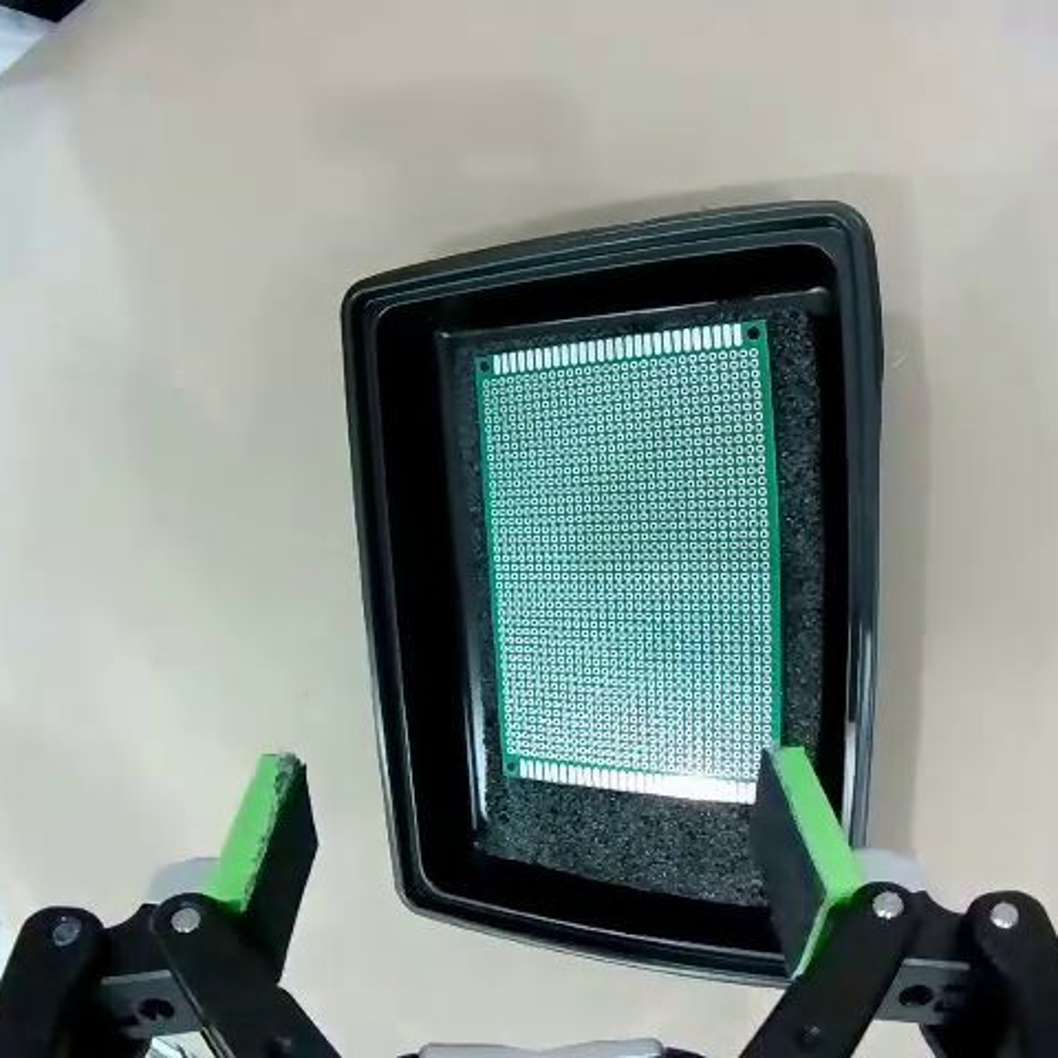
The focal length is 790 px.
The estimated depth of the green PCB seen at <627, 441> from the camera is 20 centimetres.
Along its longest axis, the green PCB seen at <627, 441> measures 12 centimetres.
